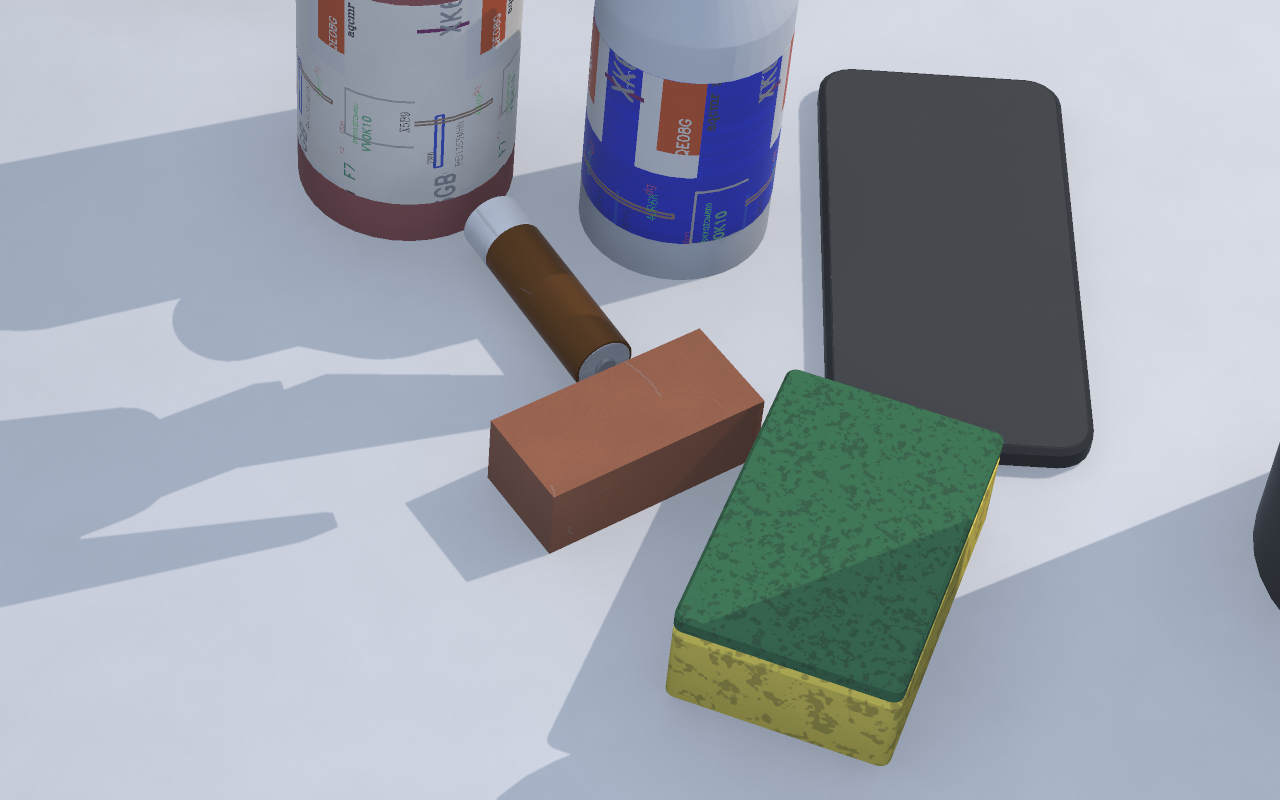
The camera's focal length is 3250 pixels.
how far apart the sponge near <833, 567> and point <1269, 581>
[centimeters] 13.0
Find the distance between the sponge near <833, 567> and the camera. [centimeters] 83.5
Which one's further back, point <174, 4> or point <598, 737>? point <174, 4>
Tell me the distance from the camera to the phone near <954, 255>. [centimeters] 95.1
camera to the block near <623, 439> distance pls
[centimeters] 87.3
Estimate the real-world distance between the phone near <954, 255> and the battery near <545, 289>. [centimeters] 12.4
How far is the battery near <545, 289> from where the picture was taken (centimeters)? 91.7
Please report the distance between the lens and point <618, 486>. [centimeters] 87.3
